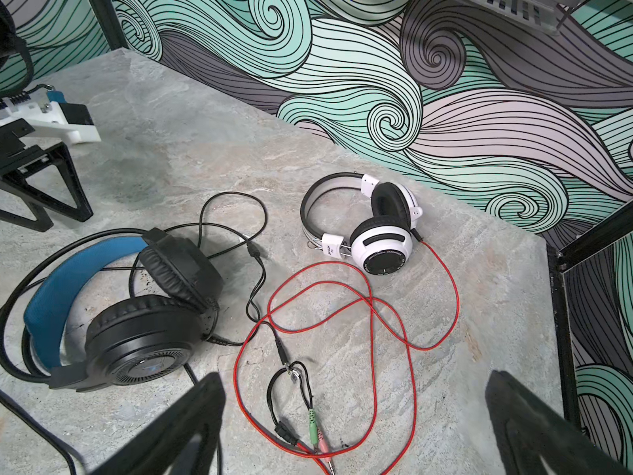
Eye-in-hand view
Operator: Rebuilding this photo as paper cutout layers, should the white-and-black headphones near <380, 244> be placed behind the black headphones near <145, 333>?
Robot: Yes
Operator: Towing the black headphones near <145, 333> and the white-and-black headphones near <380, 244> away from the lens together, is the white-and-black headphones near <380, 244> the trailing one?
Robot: No
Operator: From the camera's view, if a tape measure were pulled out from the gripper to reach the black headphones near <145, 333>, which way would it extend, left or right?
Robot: Left
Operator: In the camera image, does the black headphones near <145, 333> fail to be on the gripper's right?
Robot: Yes
